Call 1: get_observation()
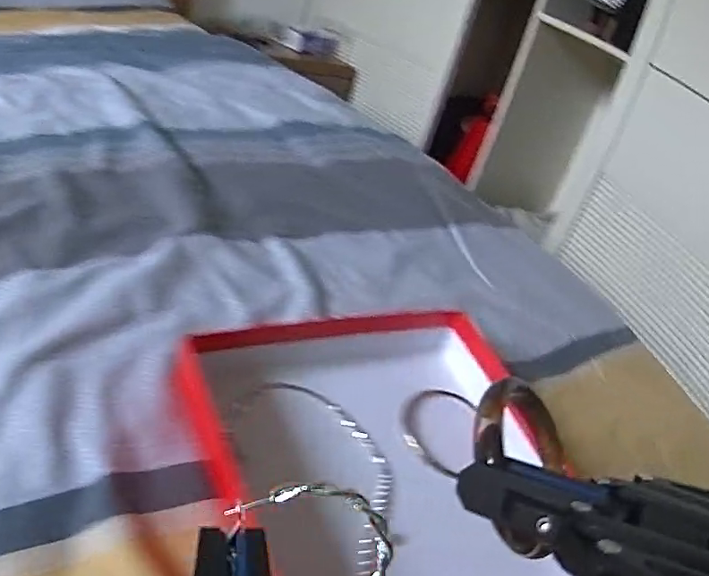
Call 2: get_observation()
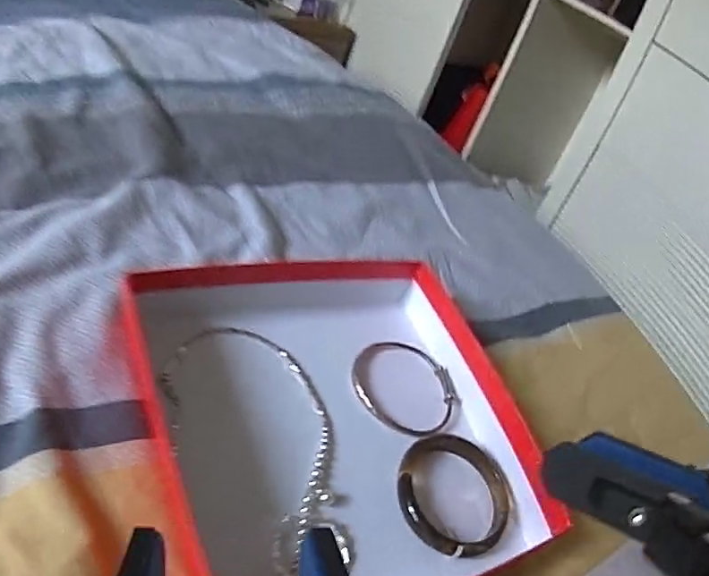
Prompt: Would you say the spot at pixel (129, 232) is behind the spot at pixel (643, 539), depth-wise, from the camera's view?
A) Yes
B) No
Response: A

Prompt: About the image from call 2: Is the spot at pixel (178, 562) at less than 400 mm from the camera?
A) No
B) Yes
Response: B

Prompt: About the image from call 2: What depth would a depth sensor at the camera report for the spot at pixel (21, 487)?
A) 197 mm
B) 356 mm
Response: A

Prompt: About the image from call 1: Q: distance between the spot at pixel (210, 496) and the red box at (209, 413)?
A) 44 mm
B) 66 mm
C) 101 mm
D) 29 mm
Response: A

